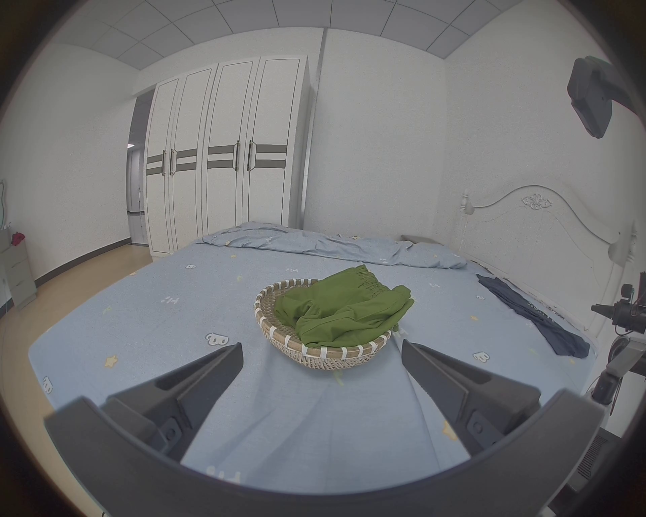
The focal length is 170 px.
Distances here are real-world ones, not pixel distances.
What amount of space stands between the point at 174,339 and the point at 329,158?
1.89 m

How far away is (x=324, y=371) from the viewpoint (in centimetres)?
27.7

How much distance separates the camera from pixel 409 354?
85mm

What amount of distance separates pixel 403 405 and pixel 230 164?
1.66 m

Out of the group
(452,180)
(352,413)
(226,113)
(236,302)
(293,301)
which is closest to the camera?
(352,413)

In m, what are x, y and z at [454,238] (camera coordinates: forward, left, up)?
(1.423, -1.259, 0.196)

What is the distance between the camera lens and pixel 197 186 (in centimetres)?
124.7

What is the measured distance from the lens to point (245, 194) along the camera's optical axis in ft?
4.23

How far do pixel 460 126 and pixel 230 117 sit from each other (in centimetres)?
222.2

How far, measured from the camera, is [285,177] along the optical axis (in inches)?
49.56

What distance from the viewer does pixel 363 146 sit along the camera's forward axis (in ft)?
5.32

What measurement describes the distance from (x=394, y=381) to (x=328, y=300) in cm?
20.6

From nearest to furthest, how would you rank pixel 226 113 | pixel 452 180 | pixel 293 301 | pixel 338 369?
1. pixel 338 369
2. pixel 293 301
3. pixel 226 113
4. pixel 452 180

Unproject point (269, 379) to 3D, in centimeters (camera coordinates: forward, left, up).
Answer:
(24.5, 8.8, -19.9)

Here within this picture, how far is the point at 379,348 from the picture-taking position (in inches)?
10.10

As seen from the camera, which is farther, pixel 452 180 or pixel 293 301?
pixel 452 180

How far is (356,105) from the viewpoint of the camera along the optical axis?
1466mm

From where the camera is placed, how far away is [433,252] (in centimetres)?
97.9

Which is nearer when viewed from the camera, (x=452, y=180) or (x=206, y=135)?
(x=206, y=135)

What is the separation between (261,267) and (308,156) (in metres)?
1.46

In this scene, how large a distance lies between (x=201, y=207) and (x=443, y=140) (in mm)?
2672

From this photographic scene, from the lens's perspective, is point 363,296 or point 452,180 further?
point 452,180

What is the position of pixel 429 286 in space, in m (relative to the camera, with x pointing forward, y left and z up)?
(0.665, -0.453, -0.119)
